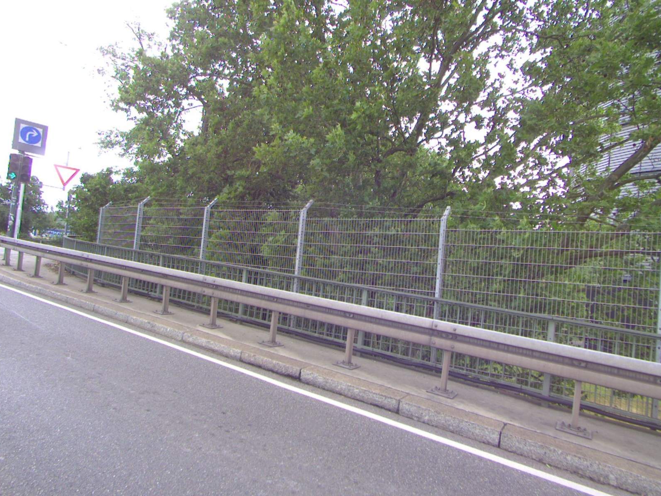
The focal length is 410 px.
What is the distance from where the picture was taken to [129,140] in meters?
19.2

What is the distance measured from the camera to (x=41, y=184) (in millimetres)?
45910

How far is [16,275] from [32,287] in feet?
6.12

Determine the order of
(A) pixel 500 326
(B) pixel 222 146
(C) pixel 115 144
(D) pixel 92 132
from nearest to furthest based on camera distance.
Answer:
(A) pixel 500 326 < (B) pixel 222 146 < (D) pixel 92 132 < (C) pixel 115 144

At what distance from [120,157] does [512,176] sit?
19036 mm

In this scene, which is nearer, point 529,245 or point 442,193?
point 529,245

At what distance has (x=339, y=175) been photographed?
800cm

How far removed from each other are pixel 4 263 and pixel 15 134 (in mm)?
4133

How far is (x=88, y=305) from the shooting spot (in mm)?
7821

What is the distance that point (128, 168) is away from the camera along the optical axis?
1900cm

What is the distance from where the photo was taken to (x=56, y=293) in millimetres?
8561

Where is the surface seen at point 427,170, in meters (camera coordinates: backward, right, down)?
(-7.01, 1.68, -1.28)

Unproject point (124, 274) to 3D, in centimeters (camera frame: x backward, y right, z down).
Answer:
(-818, -404, 51)

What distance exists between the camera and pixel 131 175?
61.6 feet

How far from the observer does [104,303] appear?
26.2 ft

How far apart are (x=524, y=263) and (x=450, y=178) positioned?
2.63 meters

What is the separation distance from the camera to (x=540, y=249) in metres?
5.74

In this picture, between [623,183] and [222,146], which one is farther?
[222,146]

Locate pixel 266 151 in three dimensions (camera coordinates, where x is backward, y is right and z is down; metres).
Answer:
(-8.31, -1.27, -1.86)

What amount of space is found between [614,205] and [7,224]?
52.9 meters

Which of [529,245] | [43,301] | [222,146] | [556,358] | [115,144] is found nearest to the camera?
[556,358]

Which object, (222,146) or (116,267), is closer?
(116,267)

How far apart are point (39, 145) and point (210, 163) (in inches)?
251
